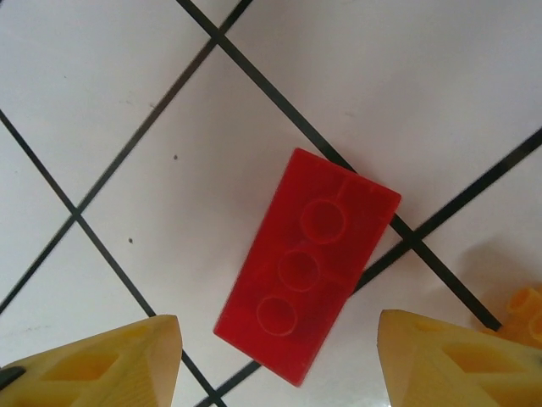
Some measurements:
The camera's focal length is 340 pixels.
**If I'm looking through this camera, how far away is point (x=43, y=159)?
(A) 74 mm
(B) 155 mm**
B

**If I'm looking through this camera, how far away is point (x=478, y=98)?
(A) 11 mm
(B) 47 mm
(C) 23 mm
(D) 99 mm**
D

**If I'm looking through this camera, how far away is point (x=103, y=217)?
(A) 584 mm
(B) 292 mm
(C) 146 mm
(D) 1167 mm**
C

